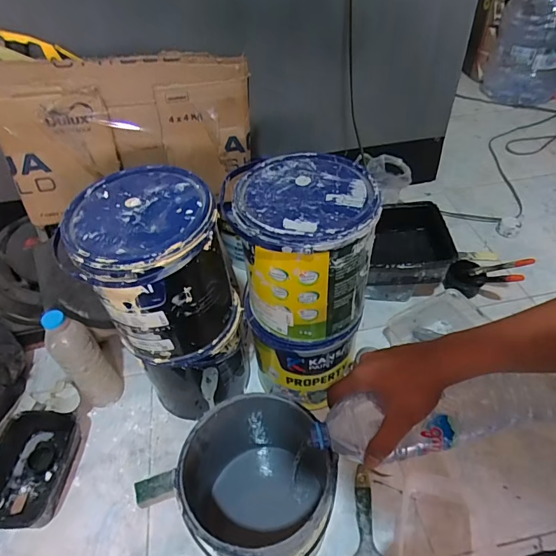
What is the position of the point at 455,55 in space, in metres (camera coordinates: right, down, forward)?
(0.503, -0.632, 1.178)

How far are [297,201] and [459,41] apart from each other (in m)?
0.962

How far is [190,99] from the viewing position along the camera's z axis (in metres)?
0.655

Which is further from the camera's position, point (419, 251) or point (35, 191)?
point (419, 251)

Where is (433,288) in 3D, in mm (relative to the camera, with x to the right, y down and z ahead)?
(329, 22, 876)

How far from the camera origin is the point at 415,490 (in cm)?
62.4

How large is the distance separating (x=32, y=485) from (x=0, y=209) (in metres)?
0.652

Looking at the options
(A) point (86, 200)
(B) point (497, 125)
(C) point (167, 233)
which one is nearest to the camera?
(C) point (167, 233)

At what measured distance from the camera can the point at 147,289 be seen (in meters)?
0.474

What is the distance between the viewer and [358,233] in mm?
469

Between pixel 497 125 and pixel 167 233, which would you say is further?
pixel 497 125

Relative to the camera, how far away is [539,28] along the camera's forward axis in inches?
51.10

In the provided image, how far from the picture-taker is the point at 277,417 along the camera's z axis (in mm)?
582

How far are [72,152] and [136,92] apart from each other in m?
0.135

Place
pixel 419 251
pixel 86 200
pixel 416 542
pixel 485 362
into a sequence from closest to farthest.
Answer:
1. pixel 485 362
2. pixel 86 200
3. pixel 416 542
4. pixel 419 251

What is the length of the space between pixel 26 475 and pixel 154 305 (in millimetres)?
416

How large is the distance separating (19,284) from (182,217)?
502 mm

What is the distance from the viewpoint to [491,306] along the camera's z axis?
86.4cm

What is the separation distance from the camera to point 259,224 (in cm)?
47.0

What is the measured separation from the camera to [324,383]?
66.9 centimetres

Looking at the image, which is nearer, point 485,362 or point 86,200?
point 485,362

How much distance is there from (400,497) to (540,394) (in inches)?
10.42

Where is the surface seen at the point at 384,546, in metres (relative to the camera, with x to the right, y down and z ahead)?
(0.148, 0.373, 0.575)
